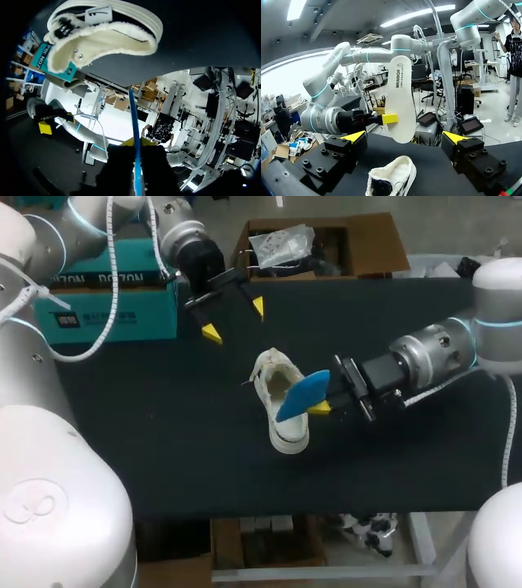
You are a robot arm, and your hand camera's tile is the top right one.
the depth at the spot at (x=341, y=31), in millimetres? It's about 3908 mm away.
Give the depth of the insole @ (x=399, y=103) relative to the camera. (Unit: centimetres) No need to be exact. Depth: 29 cm.
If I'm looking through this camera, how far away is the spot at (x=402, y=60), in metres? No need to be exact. About 0.30 m from the camera.
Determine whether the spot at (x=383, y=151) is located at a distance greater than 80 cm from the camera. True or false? false
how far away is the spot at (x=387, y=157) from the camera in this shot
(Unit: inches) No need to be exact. It's 14 in away.
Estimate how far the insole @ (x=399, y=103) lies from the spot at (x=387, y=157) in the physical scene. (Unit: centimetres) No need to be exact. About 23 cm apart.
